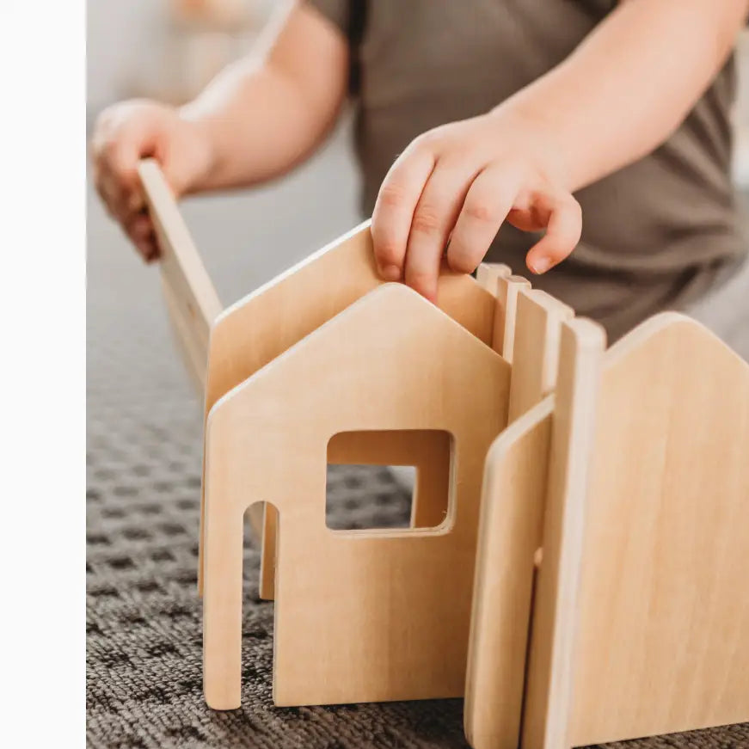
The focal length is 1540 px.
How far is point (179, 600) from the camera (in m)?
0.701
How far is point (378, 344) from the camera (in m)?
0.567
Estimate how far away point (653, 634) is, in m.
0.569
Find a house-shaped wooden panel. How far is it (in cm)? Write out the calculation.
Position in the image: (322, 569)
Opposite edges: (311, 703), (394, 287)
Apparent size = sqrt((394 - 311)^2 + (703 - 287)^2) = 424 px
True size: about 16.0 cm
Depth = focal length * true size / apparent size = 1540 * 16.0 / 424 = 58.1 cm
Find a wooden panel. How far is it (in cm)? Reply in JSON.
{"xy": [562, 556], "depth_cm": 52.9}
